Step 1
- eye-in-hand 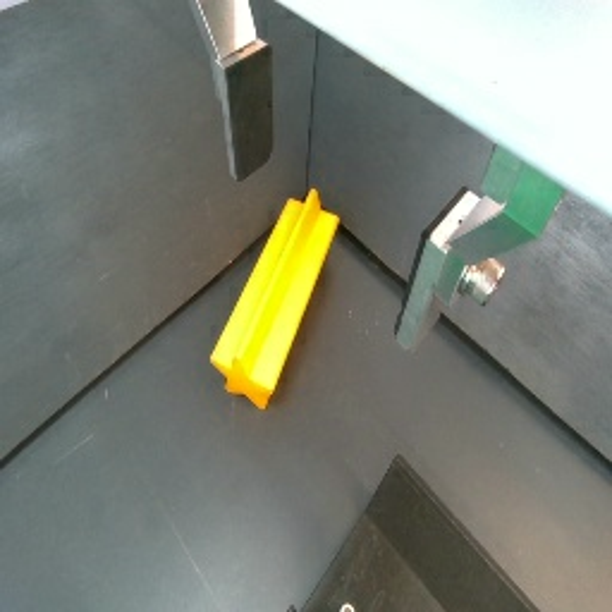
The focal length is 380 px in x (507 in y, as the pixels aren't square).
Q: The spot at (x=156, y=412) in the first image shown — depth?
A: The spot at (x=156, y=412) in the first image shown sits about 30.3 cm away.
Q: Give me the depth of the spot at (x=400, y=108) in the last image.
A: The depth is 35.5 cm.
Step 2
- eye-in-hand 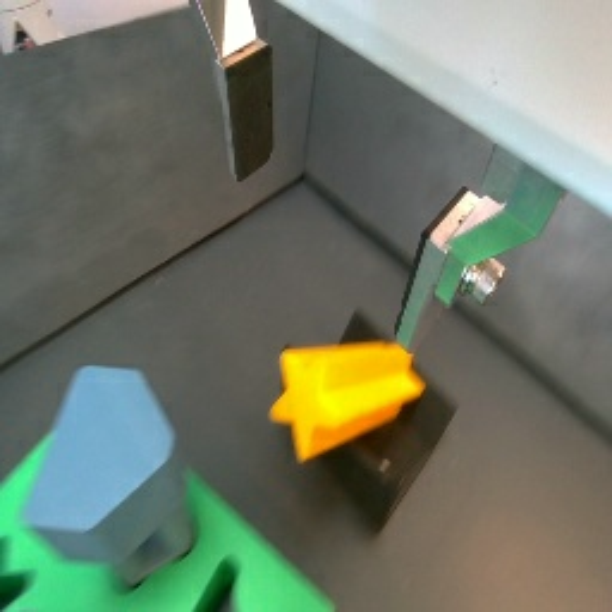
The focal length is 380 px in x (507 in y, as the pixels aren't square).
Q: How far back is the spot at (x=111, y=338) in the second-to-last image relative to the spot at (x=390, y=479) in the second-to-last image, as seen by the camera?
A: That's about 6.3 cm.
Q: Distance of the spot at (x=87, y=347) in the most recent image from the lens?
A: Its depth is about 39.2 cm.
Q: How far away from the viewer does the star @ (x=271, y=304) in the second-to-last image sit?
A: 29.7 cm from the camera.
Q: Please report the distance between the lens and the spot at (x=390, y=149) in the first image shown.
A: Somewhere near 36.0 cm.
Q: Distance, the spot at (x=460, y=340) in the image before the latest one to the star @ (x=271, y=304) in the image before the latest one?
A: It's about 17.2 cm.
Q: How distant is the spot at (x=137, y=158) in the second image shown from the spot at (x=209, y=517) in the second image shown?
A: approx 32.3 cm
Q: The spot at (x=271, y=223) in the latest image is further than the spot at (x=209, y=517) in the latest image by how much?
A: Estimated 25.0 cm.
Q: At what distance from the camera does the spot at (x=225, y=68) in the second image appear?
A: Looks like 12.7 cm.
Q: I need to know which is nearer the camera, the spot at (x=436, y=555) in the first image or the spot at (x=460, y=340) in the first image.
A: That would be the spot at (x=436, y=555) in the first image.
